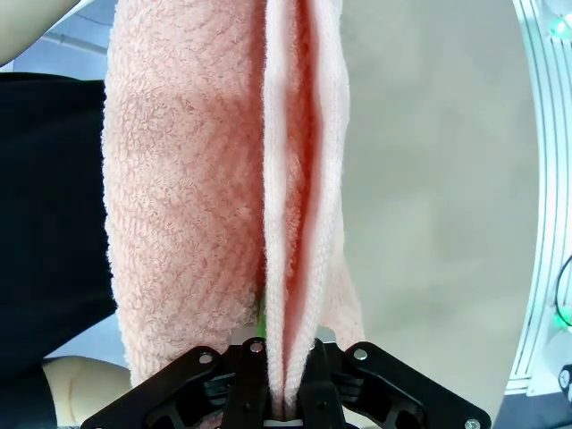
Between the spot at pixel 529,100 and the spot at pixel 96,340, the one that comes first in depth is the spot at pixel 529,100.
Relative to the camera, the spot at pixel 465,256 sits at a depth of 456 mm.
Given the spot at pixel 496,130 and the spot at pixel 98,352, the farther one from the lens is the spot at pixel 98,352.
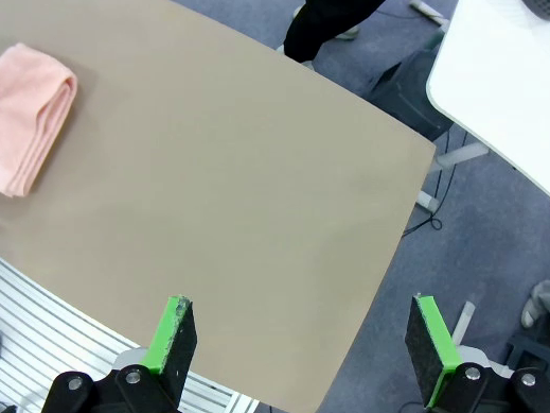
Between the worktop @ 245,179 and the spot at pixel 539,34, the one that comes first in depth is the worktop @ 245,179.
Relative to the camera, the towel @ 14,116 sits at a depth of 562 mm.
Given the spot at pixel 396,290 and the spot at pixel 145,17, the farther one from the lens is the spot at pixel 396,290.
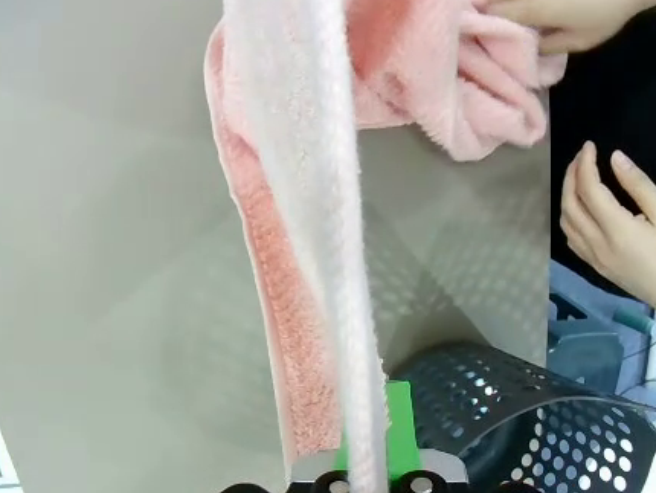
Between the spot at pixel 142,63 and the spot at pixel 499,281, the one that comes first in depth is the spot at pixel 142,63.
Relative to the camera, the spot at pixel 212,16 sits at a depth of 445 mm.
Given the spot at pixel 63,132 and the spot at pixel 176,400, the farther one from the lens is the spot at pixel 176,400.
